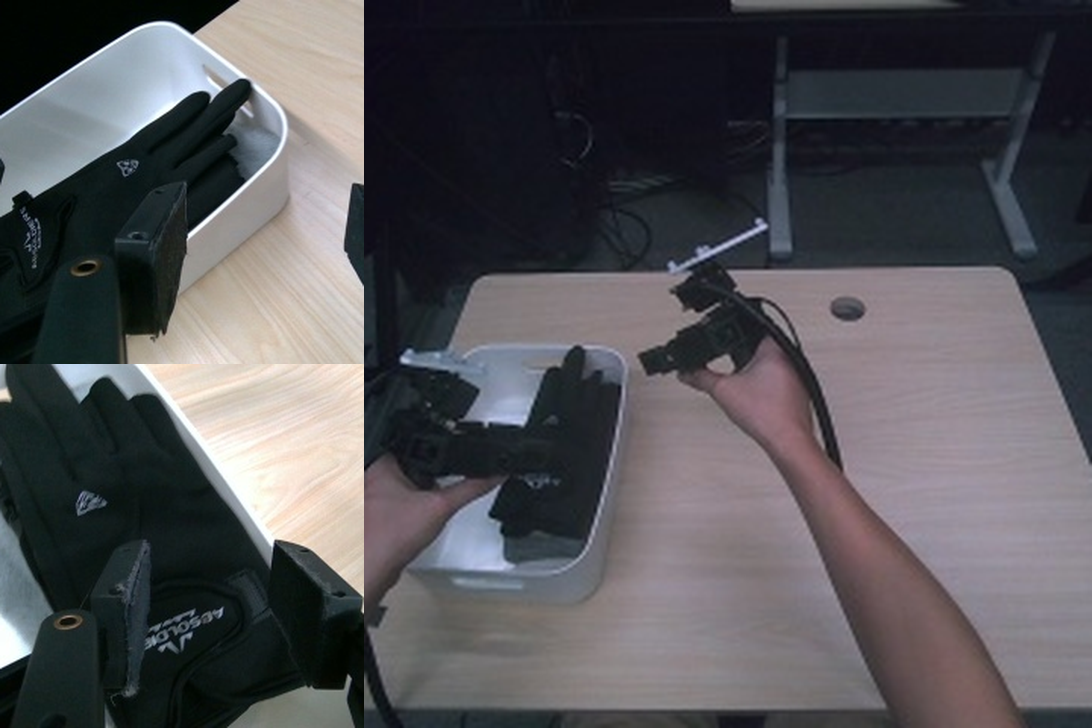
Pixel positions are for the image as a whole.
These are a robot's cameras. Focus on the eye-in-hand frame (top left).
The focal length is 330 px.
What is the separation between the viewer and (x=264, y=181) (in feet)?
0.666

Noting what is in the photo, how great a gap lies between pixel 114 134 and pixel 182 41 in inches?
4.93

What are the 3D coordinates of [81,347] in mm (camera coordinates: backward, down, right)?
(-51, 24, -15)

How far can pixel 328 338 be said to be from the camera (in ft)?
0.717

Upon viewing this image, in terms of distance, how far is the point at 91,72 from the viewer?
316mm

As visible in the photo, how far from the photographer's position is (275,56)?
1.205ft

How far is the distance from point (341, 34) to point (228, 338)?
33.8 centimetres

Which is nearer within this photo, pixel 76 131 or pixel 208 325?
pixel 208 325

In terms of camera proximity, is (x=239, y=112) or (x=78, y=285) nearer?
(x=78, y=285)

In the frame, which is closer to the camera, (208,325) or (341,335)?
(341,335)

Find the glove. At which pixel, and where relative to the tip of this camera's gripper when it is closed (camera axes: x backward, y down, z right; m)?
(118, 182), offset (-0.119, -0.006, -0.067)

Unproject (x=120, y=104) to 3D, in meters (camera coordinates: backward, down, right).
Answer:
(-0.349, -0.080, -0.060)

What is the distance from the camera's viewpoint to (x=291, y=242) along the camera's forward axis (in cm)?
26.0

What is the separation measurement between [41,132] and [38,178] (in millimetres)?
52

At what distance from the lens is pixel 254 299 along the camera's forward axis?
25.0cm

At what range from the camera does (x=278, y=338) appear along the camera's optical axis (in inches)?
9.10

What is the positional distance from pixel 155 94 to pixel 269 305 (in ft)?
0.780

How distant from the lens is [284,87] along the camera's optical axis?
34.1cm
